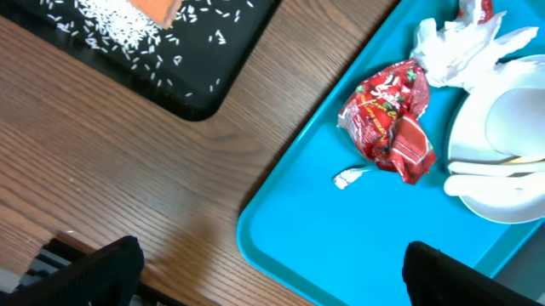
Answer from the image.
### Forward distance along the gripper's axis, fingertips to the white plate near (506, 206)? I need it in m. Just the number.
0.194

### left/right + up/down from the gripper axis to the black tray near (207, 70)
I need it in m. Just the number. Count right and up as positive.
[-0.065, 0.026]

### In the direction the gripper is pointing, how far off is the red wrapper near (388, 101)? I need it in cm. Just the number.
20.1

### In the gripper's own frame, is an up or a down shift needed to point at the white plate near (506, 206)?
down

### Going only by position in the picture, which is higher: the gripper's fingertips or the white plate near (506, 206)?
the white plate near (506, 206)

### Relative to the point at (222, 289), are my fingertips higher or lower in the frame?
higher

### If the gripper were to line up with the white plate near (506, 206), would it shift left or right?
right

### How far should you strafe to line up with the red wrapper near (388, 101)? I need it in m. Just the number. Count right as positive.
0.116

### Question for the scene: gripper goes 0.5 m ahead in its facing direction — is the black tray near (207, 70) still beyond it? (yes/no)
no

